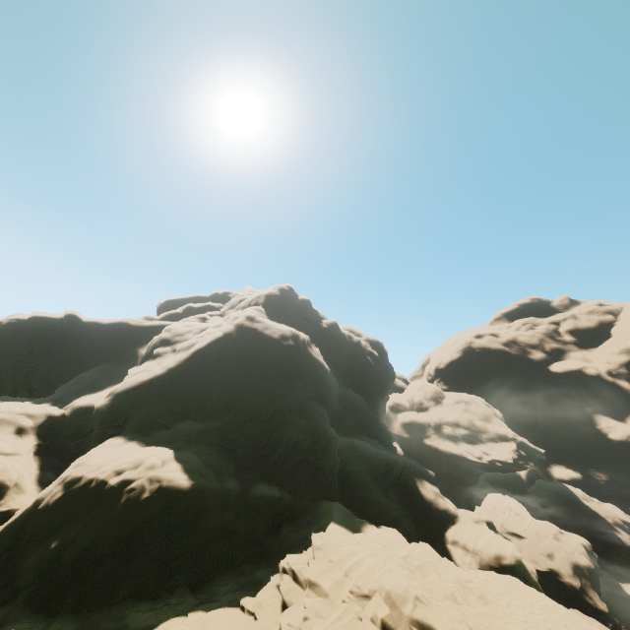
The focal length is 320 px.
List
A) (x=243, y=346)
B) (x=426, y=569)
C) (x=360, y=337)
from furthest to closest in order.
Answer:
(x=360, y=337)
(x=243, y=346)
(x=426, y=569)

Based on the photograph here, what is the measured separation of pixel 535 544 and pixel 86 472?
53957mm

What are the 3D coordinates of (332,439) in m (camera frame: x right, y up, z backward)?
(1.84, -13.30, -33.66)

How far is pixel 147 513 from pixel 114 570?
2.86m

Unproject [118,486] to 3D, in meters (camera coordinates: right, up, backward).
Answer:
(-12.31, -10.77, -19.75)

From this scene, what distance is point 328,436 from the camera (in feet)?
111

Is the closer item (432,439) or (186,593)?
(186,593)

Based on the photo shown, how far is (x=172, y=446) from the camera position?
85.0ft

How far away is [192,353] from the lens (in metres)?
34.2

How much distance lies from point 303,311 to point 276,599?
44.9 metres

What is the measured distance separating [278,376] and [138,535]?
18.6 metres

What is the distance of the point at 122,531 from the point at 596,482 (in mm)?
105870

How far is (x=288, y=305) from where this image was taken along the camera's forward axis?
54.3 meters

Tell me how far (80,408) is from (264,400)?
17.3m

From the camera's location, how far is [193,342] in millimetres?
36531

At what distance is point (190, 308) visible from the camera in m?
52.3

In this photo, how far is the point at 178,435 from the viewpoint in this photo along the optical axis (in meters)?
27.6

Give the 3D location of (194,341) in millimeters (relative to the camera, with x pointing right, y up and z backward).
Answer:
(-14032, -3036, -36656)

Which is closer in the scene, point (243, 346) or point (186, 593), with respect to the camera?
point (186, 593)

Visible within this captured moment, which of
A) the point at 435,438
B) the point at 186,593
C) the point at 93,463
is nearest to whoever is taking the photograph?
the point at 186,593

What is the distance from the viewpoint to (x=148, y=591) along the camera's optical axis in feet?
59.3

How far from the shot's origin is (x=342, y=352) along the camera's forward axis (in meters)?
58.8

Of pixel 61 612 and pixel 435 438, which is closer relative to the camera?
pixel 61 612
